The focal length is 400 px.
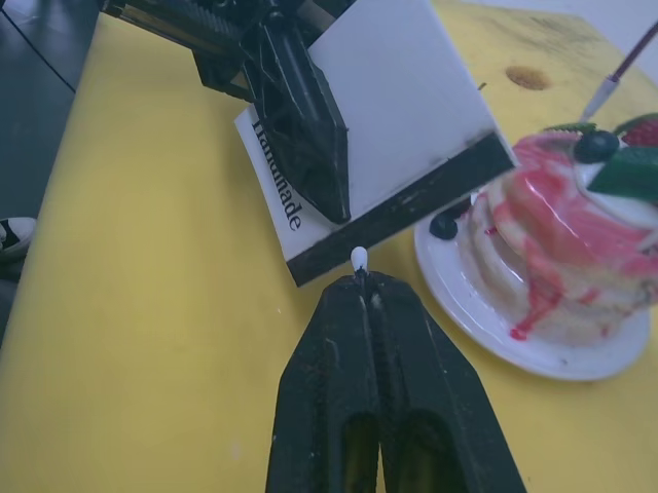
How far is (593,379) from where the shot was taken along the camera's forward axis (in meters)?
0.169

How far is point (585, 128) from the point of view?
6.18 inches

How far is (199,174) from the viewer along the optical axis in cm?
21.4

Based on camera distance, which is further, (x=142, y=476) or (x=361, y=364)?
(x=142, y=476)

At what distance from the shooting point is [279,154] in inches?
5.57

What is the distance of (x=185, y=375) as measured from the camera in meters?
0.151

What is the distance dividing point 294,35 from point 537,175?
10.7 centimetres

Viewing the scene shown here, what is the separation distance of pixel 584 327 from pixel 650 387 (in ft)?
0.212

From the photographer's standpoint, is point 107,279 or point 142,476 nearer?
point 142,476

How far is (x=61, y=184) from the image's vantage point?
20.1 cm

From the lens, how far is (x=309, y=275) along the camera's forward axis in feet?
0.464

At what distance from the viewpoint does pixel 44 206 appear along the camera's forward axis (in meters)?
0.192

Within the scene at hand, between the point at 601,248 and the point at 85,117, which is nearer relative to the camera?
the point at 601,248

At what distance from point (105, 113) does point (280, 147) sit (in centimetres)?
15.8

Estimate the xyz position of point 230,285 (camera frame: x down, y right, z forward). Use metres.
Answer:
(0.018, -0.043, 0.177)

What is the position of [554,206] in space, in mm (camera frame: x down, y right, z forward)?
(-14, 85, 149)

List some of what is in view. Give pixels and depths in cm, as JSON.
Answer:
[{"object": "white-tipped match", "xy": [358, 258], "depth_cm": 11.1}, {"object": "matchbox", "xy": [381, 165], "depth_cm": 12.4}]

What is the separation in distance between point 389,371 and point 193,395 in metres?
0.107
